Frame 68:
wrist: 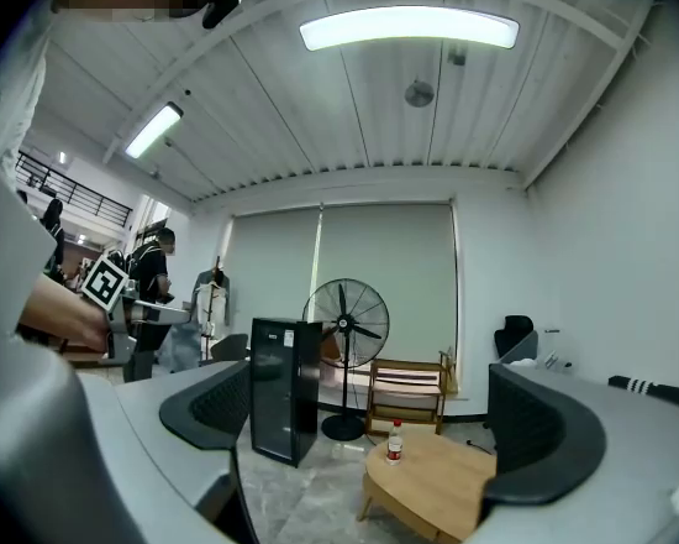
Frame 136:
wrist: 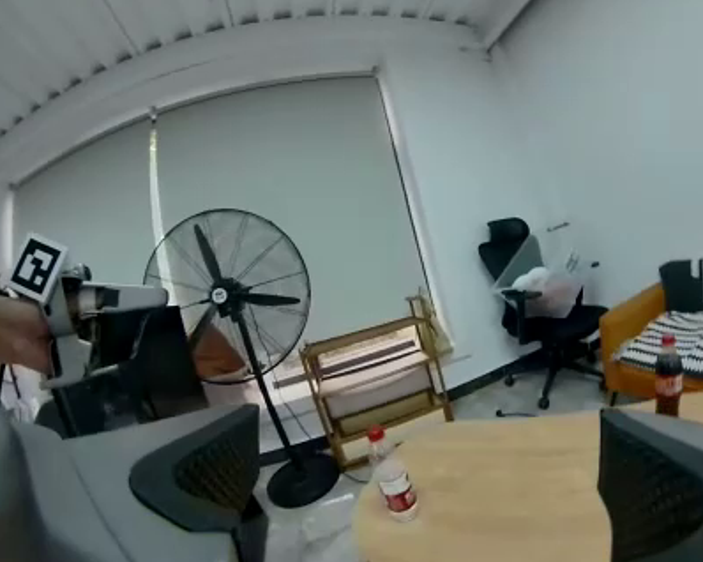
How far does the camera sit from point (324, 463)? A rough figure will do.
1.3 metres
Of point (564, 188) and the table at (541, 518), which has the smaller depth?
the table at (541, 518)
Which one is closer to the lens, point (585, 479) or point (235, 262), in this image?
point (585, 479)
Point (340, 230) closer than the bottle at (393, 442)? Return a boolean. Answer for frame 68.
false
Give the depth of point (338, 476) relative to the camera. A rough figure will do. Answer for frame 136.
1.2 metres
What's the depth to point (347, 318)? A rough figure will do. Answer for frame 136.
1.7 metres
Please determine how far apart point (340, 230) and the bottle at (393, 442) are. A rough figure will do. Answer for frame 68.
2.2 metres
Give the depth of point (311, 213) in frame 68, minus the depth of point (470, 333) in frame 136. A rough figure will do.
1.0 metres
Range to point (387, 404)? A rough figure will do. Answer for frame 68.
1.6 metres
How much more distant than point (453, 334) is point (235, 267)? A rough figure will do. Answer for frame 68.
1.2 metres
